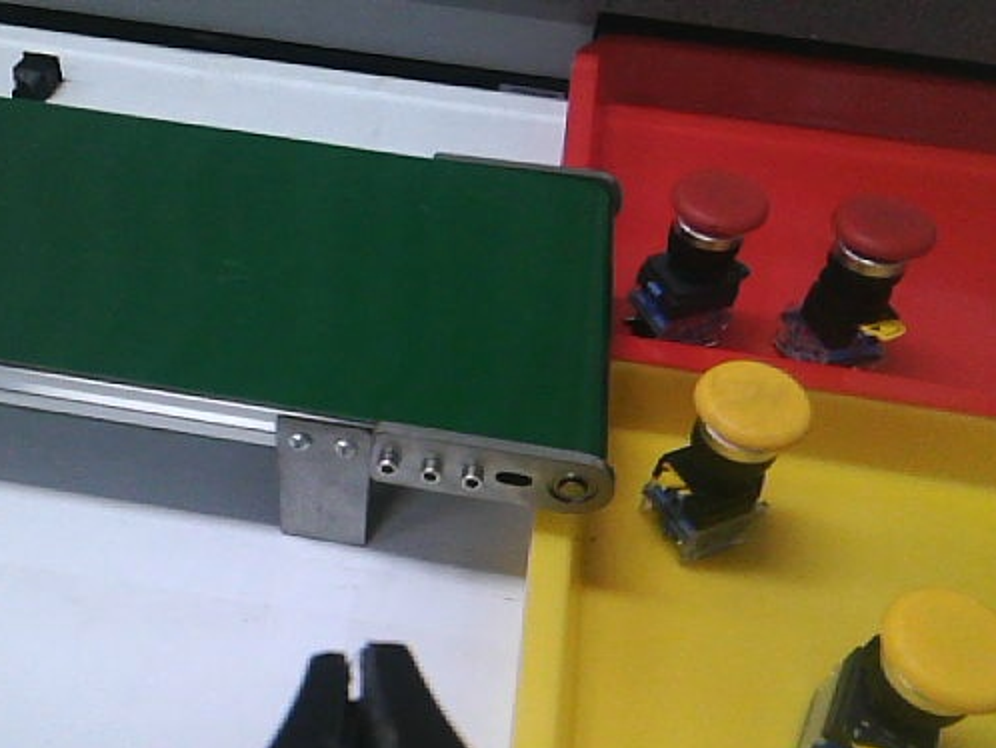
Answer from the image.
What depth direction, closer to the camera or farther from it, takes the yellow tray at [673, 675] to the red tray at [825, 131]?
a: closer b: farther
b

Tell me: right or left, which way does the red tray at [825, 131] have to move to be centred across the width of the photo?
a: left b: right
a

In comparison to the red tray at [825, 131], how is the yellow button at [941, 639] placed relative to the camera: closer or farther?
a: closer b: farther
a

If the red tray at [825, 131] had to go to where the red-capped button at [723, 205] is, what would the move be in the camera's left/right, up/down and forward/back directions?
a: 11.6 cm right, then 8.2 cm up, then 16.3 cm back b: 11.6 cm right, then 8.2 cm down, then 16.3 cm back c: 11.6 cm left, then 8.2 cm down, then 16.3 cm back d: 11.6 cm left, then 8.2 cm up, then 16.3 cm back
c

For the red tray at [825, 131] to end up at the yellow tray at [673, 675], does it shift right or left?
a: left b: right
a

To get the red-capped button at [723, 205] to the yellow tray at [673, 675], which way does it have to go in the frame: down or up?
a: up b: down
b

From the camera's view, to reach the yellow button at [941, 639], which way must the yellow tray at [673, 675] travel horizontally?
a: right b: left
a

Is the red-capped button at [723, 205] less broad than 2 cm?
a: Yes b: No
b

